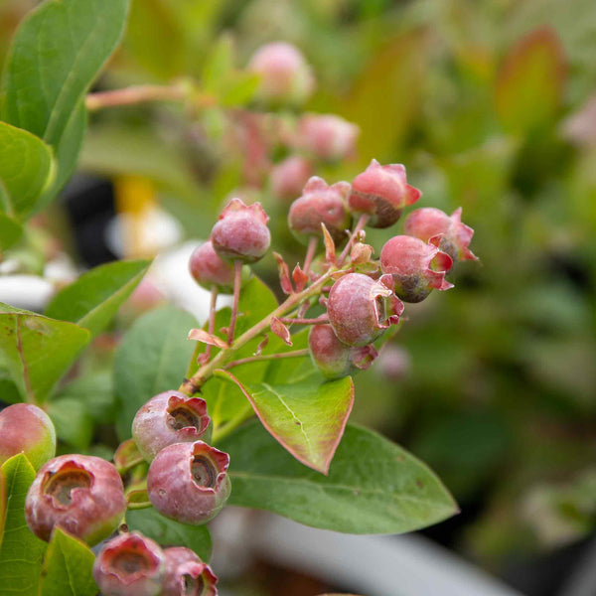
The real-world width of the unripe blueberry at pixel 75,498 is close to 12 millimeters.
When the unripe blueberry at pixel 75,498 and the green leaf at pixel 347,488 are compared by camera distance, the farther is the green leaf.
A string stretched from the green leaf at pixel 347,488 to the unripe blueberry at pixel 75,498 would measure 51 millimeters.
